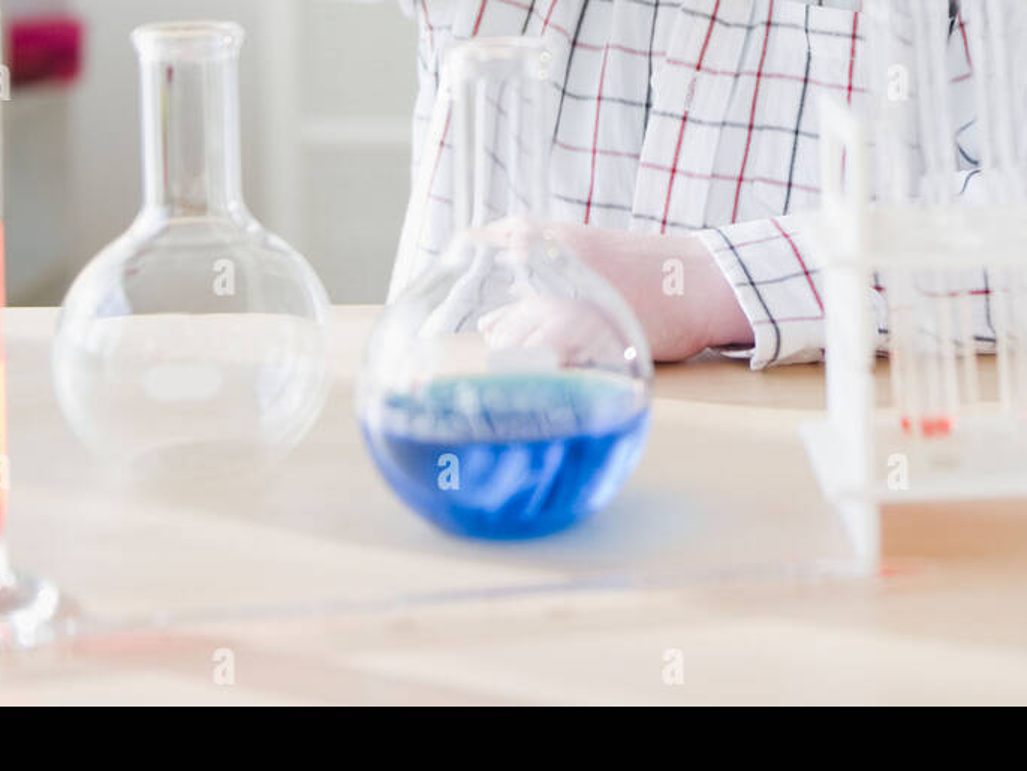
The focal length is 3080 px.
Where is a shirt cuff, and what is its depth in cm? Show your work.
Position in the image: (773, 285)
Endpoints: (752, 219), (797, 361)
Size in pixels = sqrt((797 - 752)^2 + (361 - 219)^2) = 149 px
Physical size ≈ 5.5 cm
Depth = focal length * physical size / size in pixels = 3080 * 5.5 / 149 = 113.7 cm
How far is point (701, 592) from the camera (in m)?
0.910
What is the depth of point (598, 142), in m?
1.344
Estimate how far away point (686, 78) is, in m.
1.334
